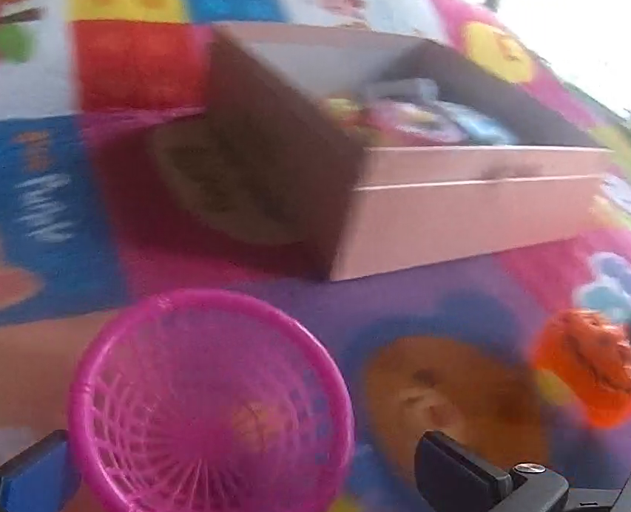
Looking at this photo, what's the depth of the orange toy? Write numbers in words.
Nine inches
Which is the more faraway one, pixel (231,473) or pixel (379,191)?
Pixel (379,191)
Estimate the camera's range to the open pink box located at (458,199). Write numbers in words.
Ten inches
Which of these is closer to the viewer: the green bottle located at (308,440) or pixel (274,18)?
Can't see any green bottle
